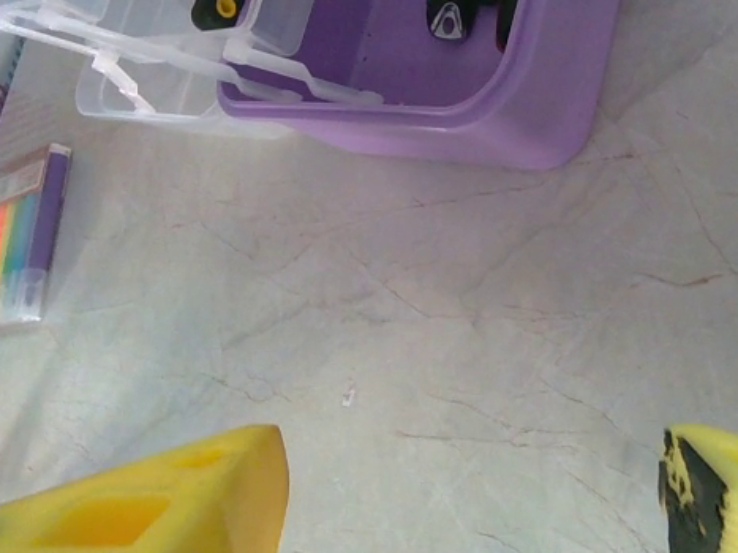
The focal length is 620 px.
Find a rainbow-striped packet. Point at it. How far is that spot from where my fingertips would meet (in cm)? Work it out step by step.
Where the fingertips would meet: at (472, 457), depth ≈ 9.3 cm
Rainbow-striped packet: at (18, 237), depth ≈ 46.8 cm
Forward = object depth - fingertip depth = 46.8 - 9.3 = 37.5 cm
Right of the fingertips ≈ -33.9 cm
Down from the fingertips ≈ -2.4 cm
Distance = √(forward² + right² + down²) = √(37.5² + (-33.9)² + (-2.4)²) = 50.6 cm
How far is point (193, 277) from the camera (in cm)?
36.1
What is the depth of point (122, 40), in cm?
24.9
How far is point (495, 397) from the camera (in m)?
0.238
